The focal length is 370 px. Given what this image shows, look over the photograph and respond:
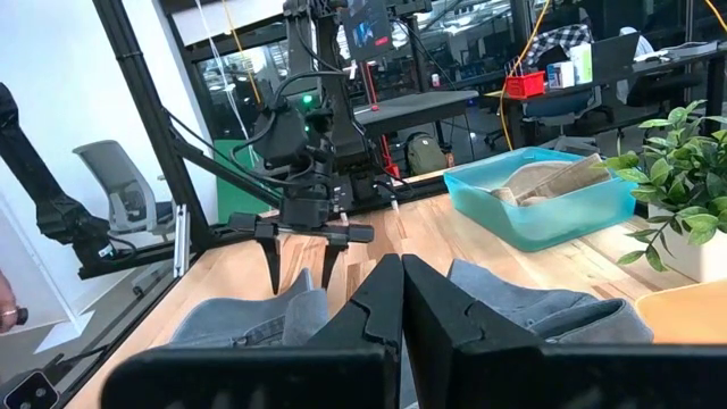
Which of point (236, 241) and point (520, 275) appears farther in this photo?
point (236, 241)

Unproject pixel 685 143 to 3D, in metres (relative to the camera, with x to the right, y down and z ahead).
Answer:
(0.302, -0.059, 0.351)

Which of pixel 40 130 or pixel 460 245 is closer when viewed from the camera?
pixel 460 245

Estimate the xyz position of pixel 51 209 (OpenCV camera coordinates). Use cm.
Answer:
(-65.4, 0.8, 74.9)

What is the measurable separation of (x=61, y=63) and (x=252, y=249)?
121.38 inches

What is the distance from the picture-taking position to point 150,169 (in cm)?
319.6

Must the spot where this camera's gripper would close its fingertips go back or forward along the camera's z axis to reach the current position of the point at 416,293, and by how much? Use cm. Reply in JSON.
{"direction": "back", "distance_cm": 2.7}

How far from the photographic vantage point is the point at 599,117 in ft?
10.997

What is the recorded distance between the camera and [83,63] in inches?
111.02

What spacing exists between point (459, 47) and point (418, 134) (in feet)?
3.352

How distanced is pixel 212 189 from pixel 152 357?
3.807 m

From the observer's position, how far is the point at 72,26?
2.767 m

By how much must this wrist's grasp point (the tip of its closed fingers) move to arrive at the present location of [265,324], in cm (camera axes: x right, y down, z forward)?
(-13.4, 12.1, 32.2)

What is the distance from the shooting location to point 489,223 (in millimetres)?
557

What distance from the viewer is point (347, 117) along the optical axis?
71.5cm

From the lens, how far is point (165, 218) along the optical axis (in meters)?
2.927

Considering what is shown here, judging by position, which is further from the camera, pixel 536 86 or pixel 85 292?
pixel 85 292

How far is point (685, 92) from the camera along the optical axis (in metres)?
3.168

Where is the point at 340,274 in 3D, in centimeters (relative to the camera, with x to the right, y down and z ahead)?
(-4.5, 10.3, 55.2)

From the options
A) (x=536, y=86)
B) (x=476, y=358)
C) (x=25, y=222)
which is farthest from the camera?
(x=25, y=222)

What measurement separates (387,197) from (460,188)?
0.200 meters

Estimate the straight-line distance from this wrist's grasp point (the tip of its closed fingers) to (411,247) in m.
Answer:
0.478

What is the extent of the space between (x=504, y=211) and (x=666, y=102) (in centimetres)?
382.4

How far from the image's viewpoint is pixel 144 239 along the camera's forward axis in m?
3.009

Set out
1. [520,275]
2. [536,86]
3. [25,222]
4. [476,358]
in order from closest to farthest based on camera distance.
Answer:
[476,358] < [520,275] < [536,86] < [25,222]

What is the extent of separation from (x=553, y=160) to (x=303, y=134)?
1.495ft

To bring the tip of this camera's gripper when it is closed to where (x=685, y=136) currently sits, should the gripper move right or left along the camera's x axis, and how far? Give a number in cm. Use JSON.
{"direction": "right", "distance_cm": 29.1}
